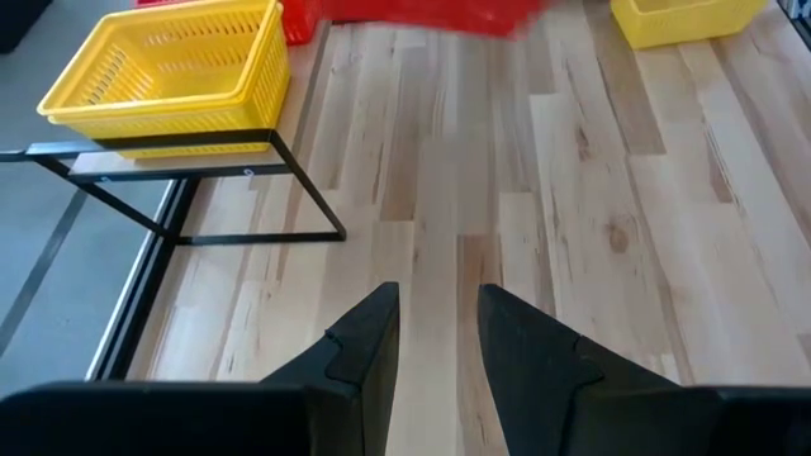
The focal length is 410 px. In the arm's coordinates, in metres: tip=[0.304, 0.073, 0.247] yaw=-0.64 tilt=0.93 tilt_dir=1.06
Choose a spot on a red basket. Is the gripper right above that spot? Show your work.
Red basket: at (294, 20)
Spot straight below the gripper: (477, 428)
Error right in the picture ≈ -0.130 m
Error up in the picture ≈ 0.311 m
Picture right, in the arm's axes = (cos(yaw), sin(yaw)) = (cos(-0.64), sin(-0.64)) = (0.802, -0.597)
Picture up, in the arm's axes = (-sin(yaw), cos(yaw)) = (0.597, 0.802)
Move = error right · picture right + error up · picture up = -0.130 · (0.802, -0.597) + 0.311 · (0.597, 0.802) = (0.081, 0.327) m
Target = tip + move = (0.304, 0.073) + (0.081, 0.327) = (0.385, 0.400) m
Distance to move = √(0.081² + 0.327²) = 0.337 m
Lined up (within 0.02 m)? 0.337 ≥ 0.02, so no
